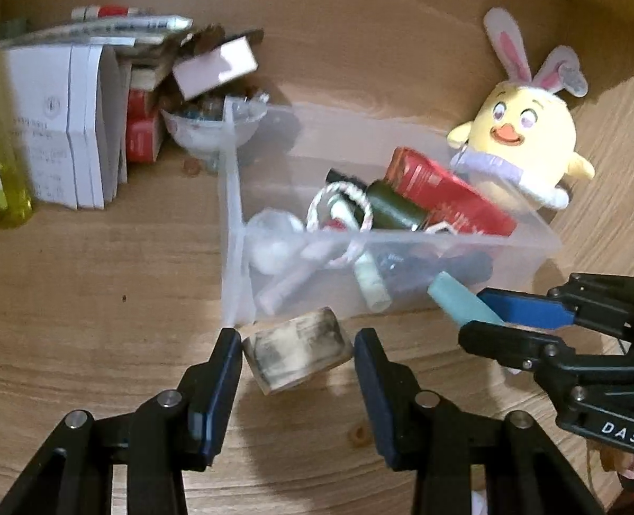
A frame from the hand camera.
- Not the pixel distance, the real one: how far is the point at (344, 191) from the point at (106, 141)?
[A] 4.1 inches
[B] 7.4 inches
[C] 13.3 inches
- [B]
- depth from camera for the point at (470, 47)
[A] 13.4 inches
[B] 43.5 inches
[C] 24.2 inches
[D] 78.3 inches
- [A]
- Give me the depth of the point at (344, 191).
[A] 14.8 inches
[B] 6.2 inches
[C] 9.6 inches
- [C]
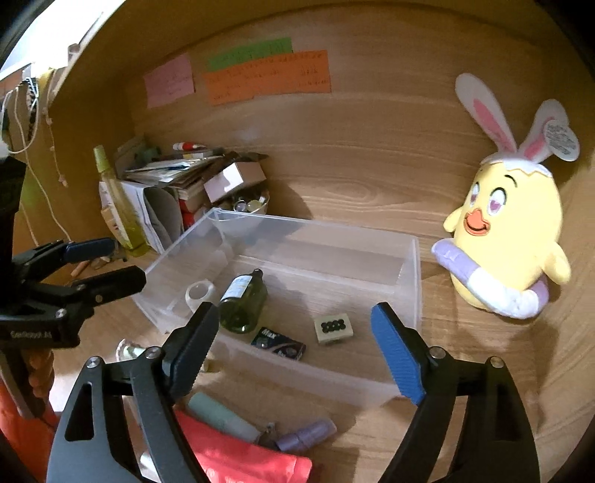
- Not the pixel distance, the real one: how far is the point at (305, 103) from the point at (220, 260)?
[A] 10.1 inches
[B] 19.7 inches
- [A]
- depth from camera for the point at (392, 325)
[A] 1.7 inches
[B] 7.4 inches
[C] 3.5 inches
- [C]
- Give me the depth of the point at (361, 288).
[A] 17.7 inches
[B] 10.5 inches
[C] 6.2 inches
- [B]
